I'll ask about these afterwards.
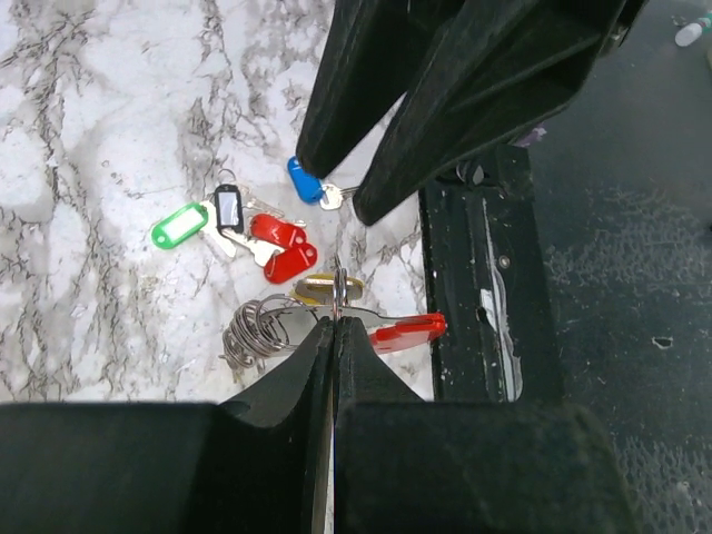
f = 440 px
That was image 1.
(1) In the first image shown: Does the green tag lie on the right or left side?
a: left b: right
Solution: a
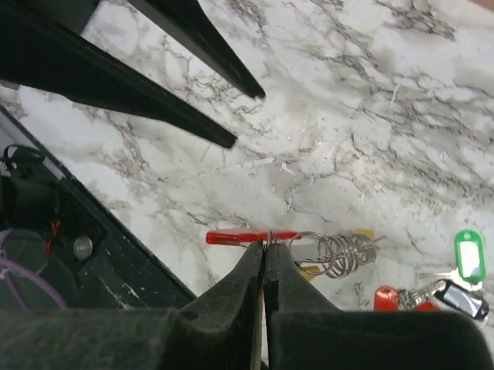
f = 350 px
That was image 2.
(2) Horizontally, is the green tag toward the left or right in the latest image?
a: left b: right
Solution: b
